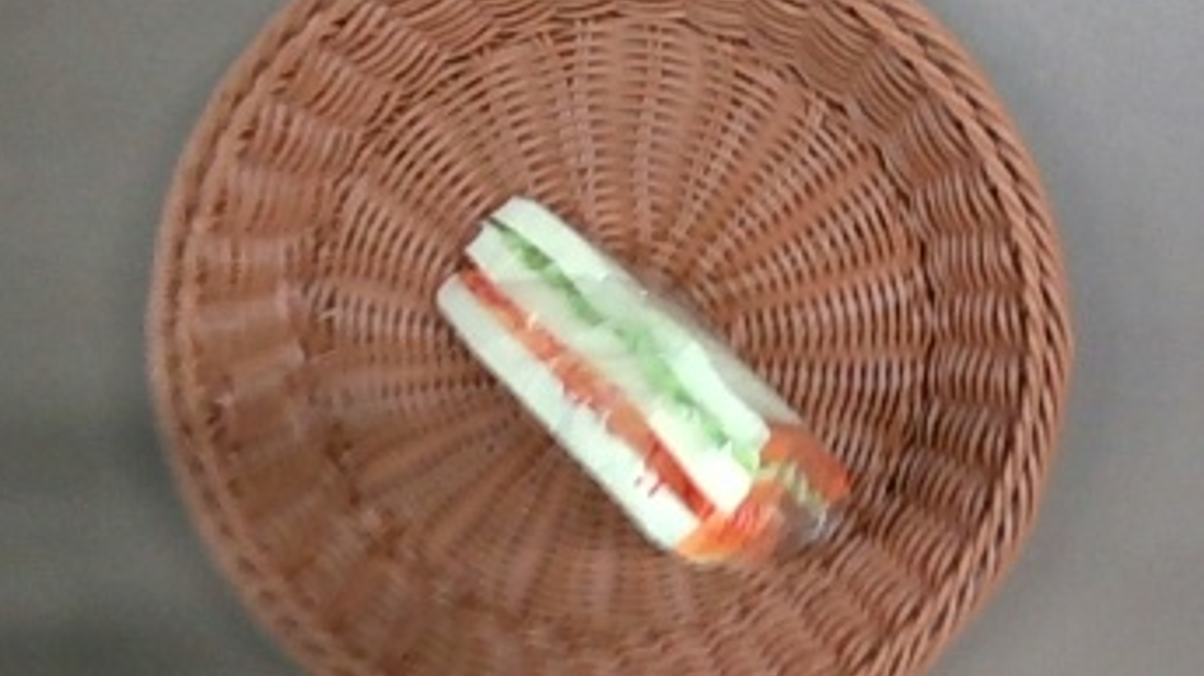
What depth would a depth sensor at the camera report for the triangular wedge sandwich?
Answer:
392 millimeters, roughly.
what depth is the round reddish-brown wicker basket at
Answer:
The depth is 442 millimeters.
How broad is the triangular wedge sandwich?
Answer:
It measures about 52 millimeters.
